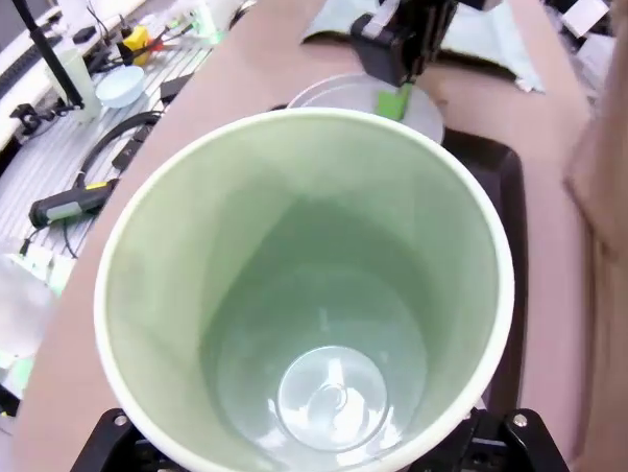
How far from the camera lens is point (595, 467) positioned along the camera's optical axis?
9.00 inches

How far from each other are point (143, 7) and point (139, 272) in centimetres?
124.5

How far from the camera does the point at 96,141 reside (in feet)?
2.20

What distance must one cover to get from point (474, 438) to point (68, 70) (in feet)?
2.68

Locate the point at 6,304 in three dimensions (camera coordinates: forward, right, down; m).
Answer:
(0.384, -0.415, 0.088)

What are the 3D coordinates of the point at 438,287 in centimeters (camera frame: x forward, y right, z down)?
(11.8, 4.1, 1.7)

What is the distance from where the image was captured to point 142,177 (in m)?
0.41

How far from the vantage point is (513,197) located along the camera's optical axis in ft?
1.15

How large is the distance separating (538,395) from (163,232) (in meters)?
0.33

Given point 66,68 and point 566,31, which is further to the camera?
point 566,31

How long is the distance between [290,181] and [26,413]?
380mm

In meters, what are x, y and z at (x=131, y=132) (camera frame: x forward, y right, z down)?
(0.666, -0.357, -0.206)

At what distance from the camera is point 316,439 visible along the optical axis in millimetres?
156

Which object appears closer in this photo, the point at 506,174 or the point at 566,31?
the point at 506,174

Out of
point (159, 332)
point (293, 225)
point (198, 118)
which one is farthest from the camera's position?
point (198, 118)

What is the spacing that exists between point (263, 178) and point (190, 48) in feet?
2.86

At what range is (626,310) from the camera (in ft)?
0.97

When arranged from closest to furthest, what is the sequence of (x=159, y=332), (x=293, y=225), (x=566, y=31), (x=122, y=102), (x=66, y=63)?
(x=159, y=332), (x=293, y=225), (x=66, y=63), (x=122, y=102), (x=566, y=31)

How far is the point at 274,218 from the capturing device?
130mm

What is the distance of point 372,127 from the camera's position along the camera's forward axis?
0.10 meters

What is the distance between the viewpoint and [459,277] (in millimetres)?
100

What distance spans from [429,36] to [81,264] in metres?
0.39

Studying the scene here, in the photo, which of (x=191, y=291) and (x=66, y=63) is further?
(x=66, y=63)
